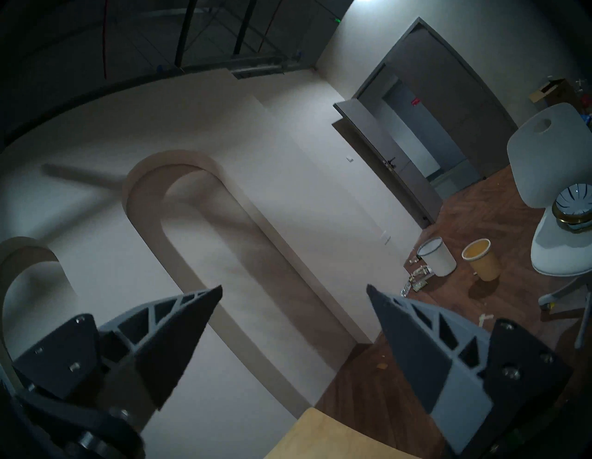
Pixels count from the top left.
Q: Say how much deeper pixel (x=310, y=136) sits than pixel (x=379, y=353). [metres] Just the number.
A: 1.18
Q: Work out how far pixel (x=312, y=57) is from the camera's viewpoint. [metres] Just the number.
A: 3.58
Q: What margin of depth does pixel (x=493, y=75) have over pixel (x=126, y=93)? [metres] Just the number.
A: 0.31
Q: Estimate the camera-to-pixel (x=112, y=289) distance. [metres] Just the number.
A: 1.14
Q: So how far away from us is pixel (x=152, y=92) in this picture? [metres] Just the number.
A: 1.77
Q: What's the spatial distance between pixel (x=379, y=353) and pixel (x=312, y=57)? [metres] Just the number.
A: 4.40
